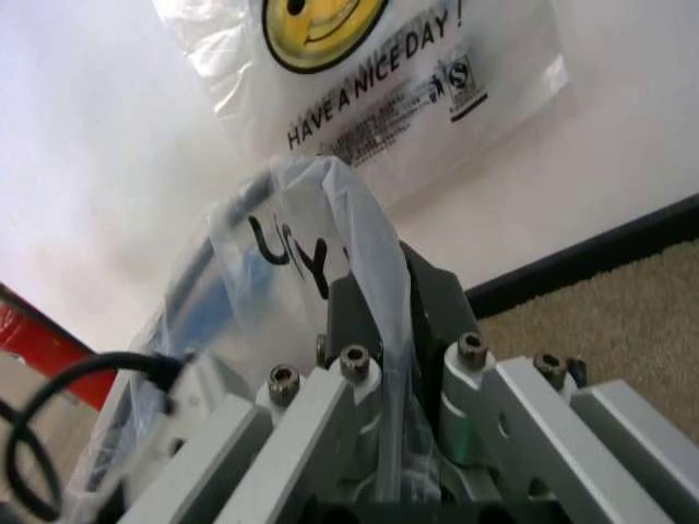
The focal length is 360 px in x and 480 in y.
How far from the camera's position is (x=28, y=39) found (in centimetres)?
40.7

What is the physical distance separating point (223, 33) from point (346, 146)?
149 millimetres

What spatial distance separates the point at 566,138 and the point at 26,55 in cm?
62.9

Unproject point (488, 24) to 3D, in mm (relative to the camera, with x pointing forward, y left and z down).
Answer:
(316, -127, -161)

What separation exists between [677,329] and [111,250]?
0.799 m

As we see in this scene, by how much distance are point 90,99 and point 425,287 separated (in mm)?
505

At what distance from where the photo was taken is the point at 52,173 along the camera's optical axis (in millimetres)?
514

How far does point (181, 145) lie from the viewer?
456mm

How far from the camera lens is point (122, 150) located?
0.475 m

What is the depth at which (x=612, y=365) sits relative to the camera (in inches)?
16.58

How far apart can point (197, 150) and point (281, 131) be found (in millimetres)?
140

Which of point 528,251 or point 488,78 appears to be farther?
point 528,251

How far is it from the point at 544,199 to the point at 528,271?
90mm

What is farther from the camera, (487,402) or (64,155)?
(64,155)

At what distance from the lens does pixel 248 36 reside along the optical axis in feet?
1.109

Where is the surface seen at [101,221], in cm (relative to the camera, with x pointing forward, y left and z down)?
(55.6, 39.1, -5.1)

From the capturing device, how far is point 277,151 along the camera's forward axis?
0.404 m

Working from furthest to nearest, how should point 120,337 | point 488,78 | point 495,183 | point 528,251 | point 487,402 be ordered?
point 120,337 → point 528,251 → point 495,183 → point 488,78 → point 487,402

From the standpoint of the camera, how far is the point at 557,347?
467 mm

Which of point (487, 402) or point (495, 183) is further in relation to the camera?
point (495, 183)

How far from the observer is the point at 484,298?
20.69 inches

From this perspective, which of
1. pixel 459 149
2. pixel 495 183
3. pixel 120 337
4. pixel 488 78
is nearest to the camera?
pixel 488 78

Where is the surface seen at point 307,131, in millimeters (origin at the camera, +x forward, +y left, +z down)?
(387, 43, -109)
